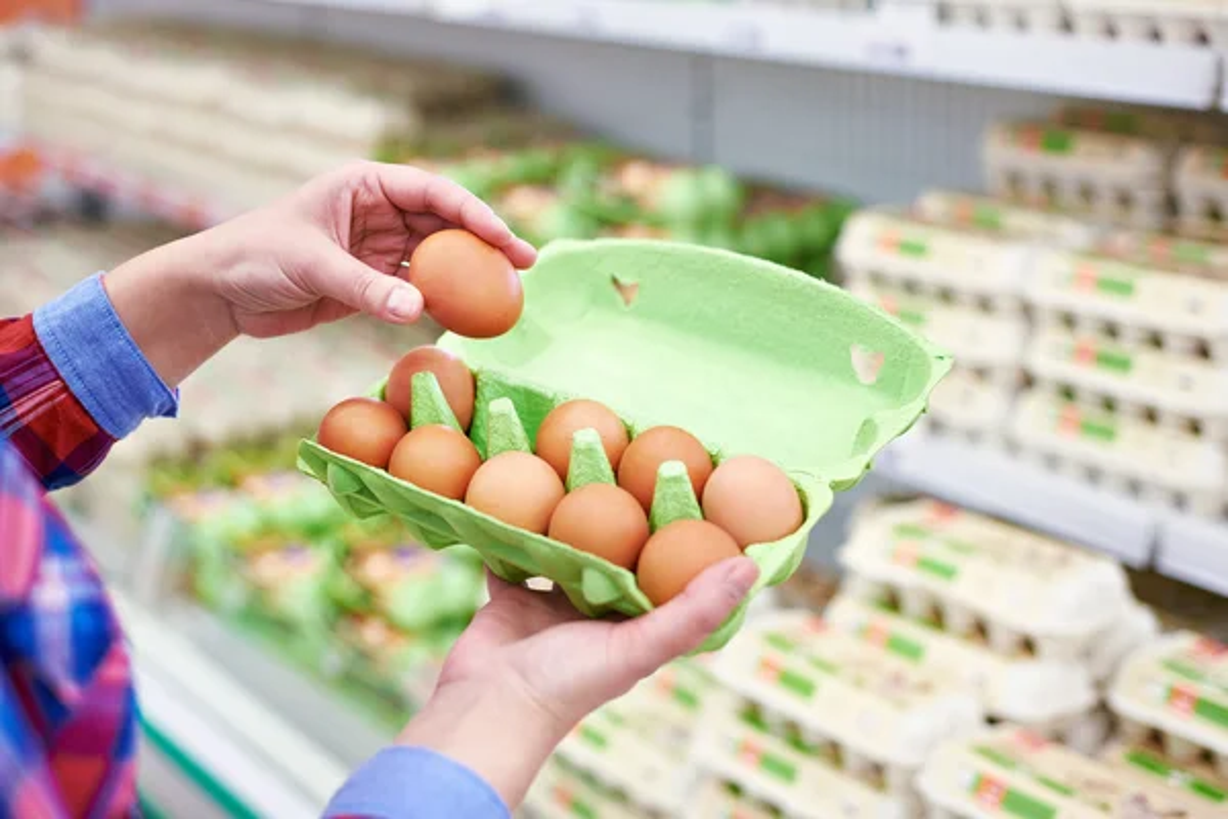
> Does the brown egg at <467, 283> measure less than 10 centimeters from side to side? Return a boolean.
true
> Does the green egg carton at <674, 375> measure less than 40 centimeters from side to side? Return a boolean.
true
